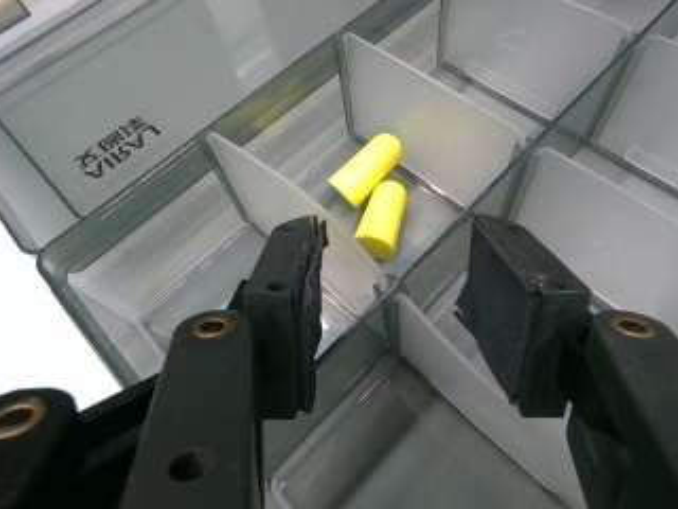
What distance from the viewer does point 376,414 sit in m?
0.119

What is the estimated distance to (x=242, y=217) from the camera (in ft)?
0.490

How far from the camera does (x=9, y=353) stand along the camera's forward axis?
144 millimetres

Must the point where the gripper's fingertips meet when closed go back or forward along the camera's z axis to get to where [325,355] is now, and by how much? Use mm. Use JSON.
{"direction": "back", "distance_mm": 30}

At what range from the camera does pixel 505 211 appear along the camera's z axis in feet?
0.393

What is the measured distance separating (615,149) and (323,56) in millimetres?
98

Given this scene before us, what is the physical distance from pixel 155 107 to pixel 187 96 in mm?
13

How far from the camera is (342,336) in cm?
8.1

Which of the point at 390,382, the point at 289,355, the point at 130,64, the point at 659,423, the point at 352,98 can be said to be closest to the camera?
the point at 659,423

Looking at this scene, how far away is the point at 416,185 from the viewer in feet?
0.495

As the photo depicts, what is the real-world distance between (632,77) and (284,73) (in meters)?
0.097

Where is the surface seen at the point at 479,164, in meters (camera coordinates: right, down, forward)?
(0.038, -0.024, 0.122)

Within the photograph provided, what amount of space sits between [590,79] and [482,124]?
0.053 metres

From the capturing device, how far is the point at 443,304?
0.424 ft

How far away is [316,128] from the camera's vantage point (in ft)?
0.551

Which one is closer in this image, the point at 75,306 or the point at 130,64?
the point at 75,306

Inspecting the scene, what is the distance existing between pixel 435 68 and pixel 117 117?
126 mm

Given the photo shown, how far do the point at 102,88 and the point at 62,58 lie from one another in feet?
0.106

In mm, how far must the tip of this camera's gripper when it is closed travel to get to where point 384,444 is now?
46

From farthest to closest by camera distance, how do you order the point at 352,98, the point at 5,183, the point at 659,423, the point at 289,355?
the point at 5,183
the point at 352,98
the point at 289,355
the point at 659,423

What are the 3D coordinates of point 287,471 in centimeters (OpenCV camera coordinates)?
(-1.3, 5.4, 11.5)

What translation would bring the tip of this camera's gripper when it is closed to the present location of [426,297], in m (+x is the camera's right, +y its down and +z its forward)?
(0.007, 0.009, 0.007)

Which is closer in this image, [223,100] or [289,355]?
[289,355]

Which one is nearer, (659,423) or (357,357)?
(659,423)

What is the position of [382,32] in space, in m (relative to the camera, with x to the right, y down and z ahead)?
(0.014, -0.070, 0.145)

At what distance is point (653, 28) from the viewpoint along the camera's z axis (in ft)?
0.393

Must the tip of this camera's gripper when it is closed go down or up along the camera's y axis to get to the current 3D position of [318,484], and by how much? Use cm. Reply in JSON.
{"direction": "down", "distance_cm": 5.4}
